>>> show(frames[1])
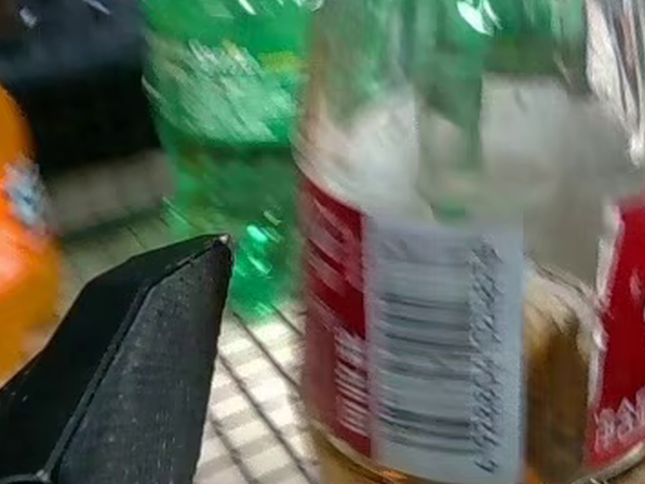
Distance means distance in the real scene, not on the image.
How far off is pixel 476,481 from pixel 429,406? 0.5 inches.
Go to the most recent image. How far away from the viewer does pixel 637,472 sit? 3.4 inches.
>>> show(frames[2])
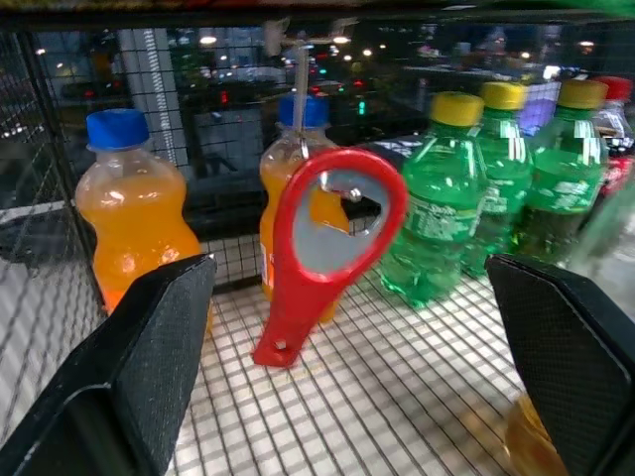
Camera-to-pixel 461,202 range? 10.7 inches.
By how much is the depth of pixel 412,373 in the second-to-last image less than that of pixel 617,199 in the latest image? 2.2 inches.
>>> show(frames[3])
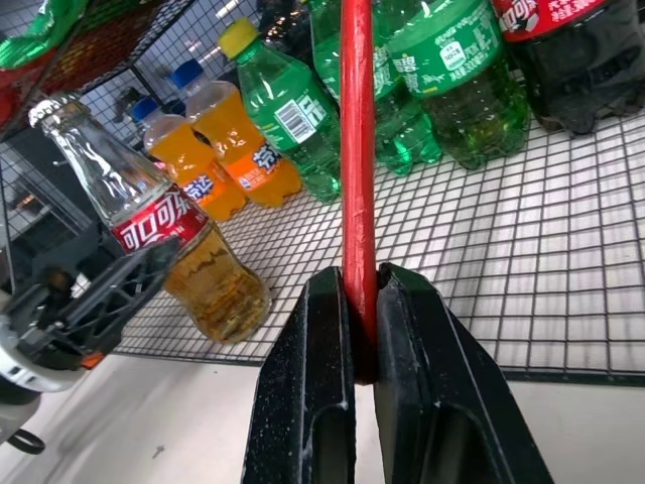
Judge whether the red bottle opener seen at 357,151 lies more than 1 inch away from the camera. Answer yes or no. Yes.
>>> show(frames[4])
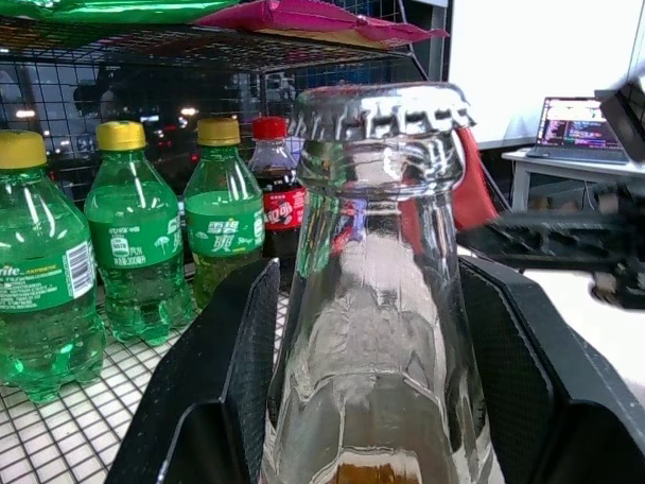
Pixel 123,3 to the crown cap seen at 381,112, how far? 5.5 inches.
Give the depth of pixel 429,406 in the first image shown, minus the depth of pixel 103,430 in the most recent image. -6.1 inches.
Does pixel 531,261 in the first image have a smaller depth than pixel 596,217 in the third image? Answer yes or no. Yes.
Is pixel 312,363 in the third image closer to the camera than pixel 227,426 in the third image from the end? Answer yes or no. Yes.
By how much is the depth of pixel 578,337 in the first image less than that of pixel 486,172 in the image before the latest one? 7.6 inches.
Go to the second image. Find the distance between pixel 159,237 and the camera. 8.9 inches.
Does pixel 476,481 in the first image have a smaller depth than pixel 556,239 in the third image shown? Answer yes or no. Yes.
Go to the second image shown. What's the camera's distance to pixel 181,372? 3.0 inches.
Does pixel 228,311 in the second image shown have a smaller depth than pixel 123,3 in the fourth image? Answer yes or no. No.
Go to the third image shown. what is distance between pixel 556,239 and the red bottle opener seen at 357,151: 6.0 inches.
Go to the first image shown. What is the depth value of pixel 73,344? 2.9 inches.
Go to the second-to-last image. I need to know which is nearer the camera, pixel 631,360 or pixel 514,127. Pixel 631,360.
